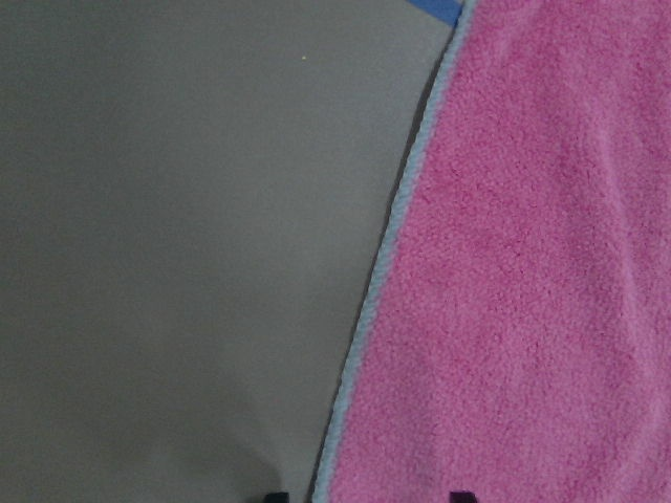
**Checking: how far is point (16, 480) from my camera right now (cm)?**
It's about 13.8 centimetres away.

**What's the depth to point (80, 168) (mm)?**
It's roughly 146 millimetres from the lens.

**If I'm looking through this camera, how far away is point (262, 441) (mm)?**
About 156 millimetres.

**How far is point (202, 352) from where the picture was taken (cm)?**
Roughly 15.3 centimetres from the viewpoint.

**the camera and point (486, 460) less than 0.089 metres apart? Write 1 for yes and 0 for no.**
0

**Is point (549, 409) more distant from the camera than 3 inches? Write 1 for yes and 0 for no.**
1

